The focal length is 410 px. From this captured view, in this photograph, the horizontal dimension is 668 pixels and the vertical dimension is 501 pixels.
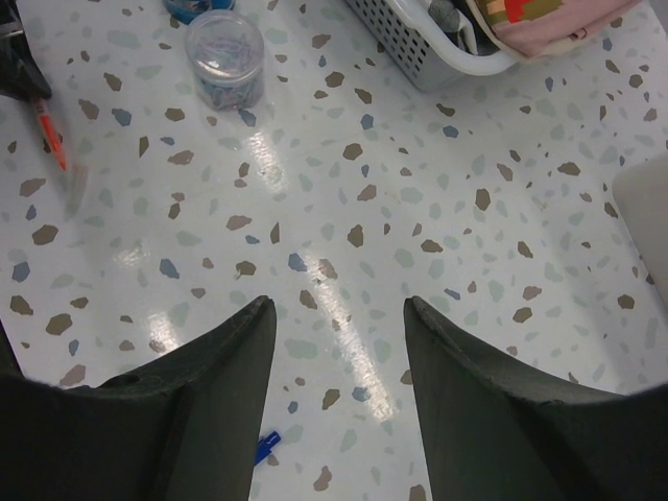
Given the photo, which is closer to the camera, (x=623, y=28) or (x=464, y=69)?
(x=464, y=69)

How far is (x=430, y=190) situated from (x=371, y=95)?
104mm

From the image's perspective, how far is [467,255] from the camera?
37.3 centimetres

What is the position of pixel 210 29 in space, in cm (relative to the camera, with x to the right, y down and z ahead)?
(-10.3, -17.8, 31.8)

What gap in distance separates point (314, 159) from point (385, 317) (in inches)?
5.96

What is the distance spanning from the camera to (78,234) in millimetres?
320

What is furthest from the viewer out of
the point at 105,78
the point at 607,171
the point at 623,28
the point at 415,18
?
the point at 623,28

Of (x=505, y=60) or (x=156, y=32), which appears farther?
(x=156, y=32)

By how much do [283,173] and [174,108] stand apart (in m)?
0.11

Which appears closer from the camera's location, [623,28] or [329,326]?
[329,326]

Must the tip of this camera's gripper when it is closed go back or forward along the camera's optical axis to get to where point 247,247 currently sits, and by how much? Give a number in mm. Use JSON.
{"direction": "forward", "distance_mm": 191}

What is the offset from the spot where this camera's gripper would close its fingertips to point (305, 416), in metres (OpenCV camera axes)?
(-0.028, 0.110, 0.179)

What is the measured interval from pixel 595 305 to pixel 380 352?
0.707 feet

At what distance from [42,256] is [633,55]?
602 mm

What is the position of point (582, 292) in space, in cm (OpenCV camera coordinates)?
(22.9, 3.4, 38.7)

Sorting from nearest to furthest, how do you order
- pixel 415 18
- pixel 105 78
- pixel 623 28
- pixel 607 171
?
pixel 415 18 → pixel 105 78 → pixel 607 171 → pixel 623 28

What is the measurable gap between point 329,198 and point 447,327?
0.26 metres

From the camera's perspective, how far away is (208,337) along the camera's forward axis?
10.3 centimetres

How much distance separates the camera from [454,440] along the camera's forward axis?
8.5 centimetres

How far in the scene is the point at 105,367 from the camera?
1.014 ft

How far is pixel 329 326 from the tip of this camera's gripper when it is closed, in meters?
0.20

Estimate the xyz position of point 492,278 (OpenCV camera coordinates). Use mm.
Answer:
(136, 19, 374)

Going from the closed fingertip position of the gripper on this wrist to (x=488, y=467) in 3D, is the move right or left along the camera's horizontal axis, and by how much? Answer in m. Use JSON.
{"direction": "right", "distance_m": 0.025}

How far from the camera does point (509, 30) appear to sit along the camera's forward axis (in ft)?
0.90

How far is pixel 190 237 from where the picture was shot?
1.096 ft

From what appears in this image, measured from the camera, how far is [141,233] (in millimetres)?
328

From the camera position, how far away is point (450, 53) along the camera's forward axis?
280 mm
